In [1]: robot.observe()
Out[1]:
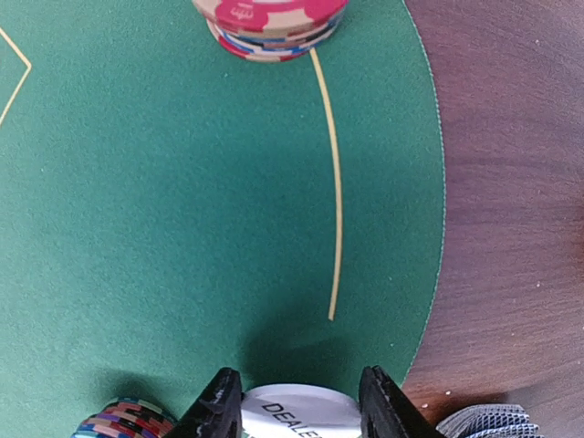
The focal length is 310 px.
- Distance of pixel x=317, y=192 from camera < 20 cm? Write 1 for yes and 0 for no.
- 1
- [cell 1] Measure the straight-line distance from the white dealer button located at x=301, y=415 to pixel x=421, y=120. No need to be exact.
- The segment joining the white dealer button located at x=301, y=415 and pixel x=421, y=120 has a length of 10 cm.
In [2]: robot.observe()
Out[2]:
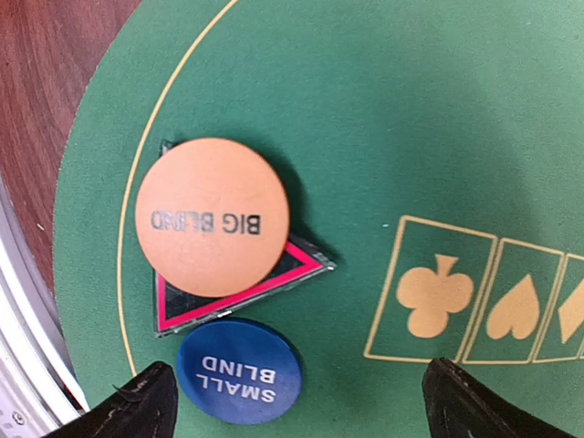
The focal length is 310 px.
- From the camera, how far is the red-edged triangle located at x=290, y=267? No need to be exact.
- The distance from the camera to the red-edged triangle located at x=290, y=267 comes out to 9 cm.
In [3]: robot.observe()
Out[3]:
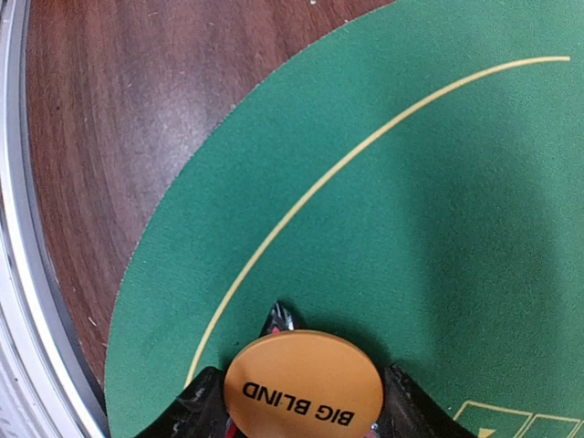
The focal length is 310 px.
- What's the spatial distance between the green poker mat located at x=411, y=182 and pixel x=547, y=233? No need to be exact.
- The green poker mat located at x=411, y=182 and pixel x=547, y=233 are 6 cm apart.
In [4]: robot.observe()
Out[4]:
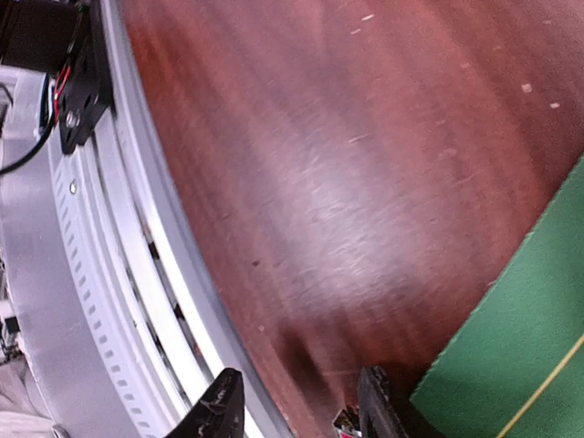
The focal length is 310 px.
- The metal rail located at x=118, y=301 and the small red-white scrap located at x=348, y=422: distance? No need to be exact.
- The 3D distance between the metal rail located at x=118, y=301 and the small red-white scrap located at x=348, y=422 comes to 14 cm.
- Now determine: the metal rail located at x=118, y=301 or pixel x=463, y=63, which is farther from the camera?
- Comparing the metal rail located at x=118, y=301 with pixel x=463, y=63, the object at greater depth is the metal rail located at x=118, y=301.
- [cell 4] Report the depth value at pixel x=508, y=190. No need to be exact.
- Pixel x=508, y=190 appears at a camera distance of 7 cm.
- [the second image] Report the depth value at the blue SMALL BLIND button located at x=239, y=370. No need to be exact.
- Along the camera's viewing axis, the blue SMALL BLIND button located at x=239, y=370 is 10 cm out.
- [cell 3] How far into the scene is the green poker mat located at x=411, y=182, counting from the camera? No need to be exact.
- The green poker mat located at x=411, y=182 has a depth from the camera of 9 cm.
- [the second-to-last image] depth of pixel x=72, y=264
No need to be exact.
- Along the camera's viewing axis, pixel x=72, y=264 is 10 cm out.
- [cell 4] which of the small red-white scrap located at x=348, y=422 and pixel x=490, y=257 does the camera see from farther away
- Of the small red-white scrap located at x=348, y=422 and pixel x=490, y=257, the camera is farther from the small red-white scrap located at x=348, y=422.
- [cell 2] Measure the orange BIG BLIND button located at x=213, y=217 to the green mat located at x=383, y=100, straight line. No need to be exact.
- The distance from the orange BIG BLIND button located at x=213, y=217 to the green mat located at x=383, y=100 is 7 cm.
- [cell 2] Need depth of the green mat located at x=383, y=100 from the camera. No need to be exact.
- Measured from the camera, the green mat located at x=383, y=100 is 10 cm away.
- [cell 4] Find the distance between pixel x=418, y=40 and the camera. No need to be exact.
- The picture puts pixel x=418, y=40 at a depth of 8 cm.
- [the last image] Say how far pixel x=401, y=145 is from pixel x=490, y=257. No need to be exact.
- The vector from pixel x=401, y=145 to pixel x=490, y=257 has a length of 4 cm.
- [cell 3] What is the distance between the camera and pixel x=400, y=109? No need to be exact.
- In camera coordinates, pixel x=400, y=109 has a depth of 9 cm.
